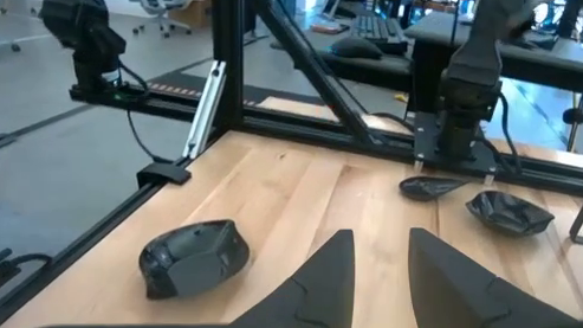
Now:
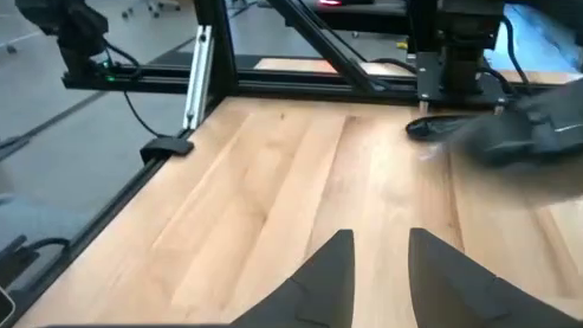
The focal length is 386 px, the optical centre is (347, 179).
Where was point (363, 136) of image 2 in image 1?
[358, 187]
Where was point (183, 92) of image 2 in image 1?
[188, 121]
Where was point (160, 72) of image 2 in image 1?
[166, 98]
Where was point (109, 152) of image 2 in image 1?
[96, 162]
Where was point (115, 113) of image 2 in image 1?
[110, 124]
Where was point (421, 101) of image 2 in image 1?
[416, 160]
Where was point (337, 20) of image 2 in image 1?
[344, 70]
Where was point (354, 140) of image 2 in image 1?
[348, 190]
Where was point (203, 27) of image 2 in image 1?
[218, 63]
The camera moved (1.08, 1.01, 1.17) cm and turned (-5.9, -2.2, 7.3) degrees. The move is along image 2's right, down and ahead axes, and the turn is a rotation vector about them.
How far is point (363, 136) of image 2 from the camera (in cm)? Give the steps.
Same point in image 1: (358, 187)
Lens distortion: small
Without the rotation = (358, 187) rotated by (5.9, 2.2, -7.3) degrees = (371, 145)
Disparity in y = 145 - 136 = 9 px, too small to triangulate
Estimated depth ≈ 50.3 cm
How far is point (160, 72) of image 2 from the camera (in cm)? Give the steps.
Same point in image 1: (166, 98)
Lens distortion: small
Without the rotation = (166, 98) rotated by (5.9, 2.2, -7.3) degrees = (168, 81)
Disparity in y = 81 - 72 = 9 px, too small to triangulate
Estimated depth ≈ 64.1 cm
